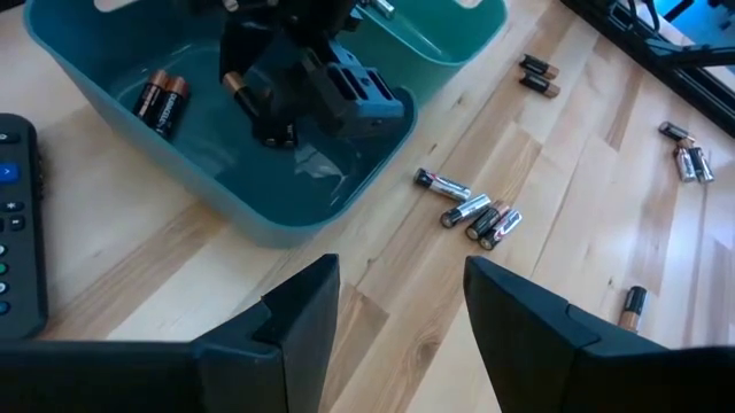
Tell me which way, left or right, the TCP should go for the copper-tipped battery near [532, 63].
right
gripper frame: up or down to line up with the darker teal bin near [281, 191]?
down
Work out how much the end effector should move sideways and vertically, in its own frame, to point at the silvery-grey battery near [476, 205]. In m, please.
right 0.080, down 0.050
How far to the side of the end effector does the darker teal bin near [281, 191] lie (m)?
left 0.077
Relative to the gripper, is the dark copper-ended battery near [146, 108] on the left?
yes
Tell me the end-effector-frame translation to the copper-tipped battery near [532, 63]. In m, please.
right 0.183, up 0.071, forward 0.384
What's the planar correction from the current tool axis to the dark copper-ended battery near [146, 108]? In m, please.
left 0.167, up 0.035
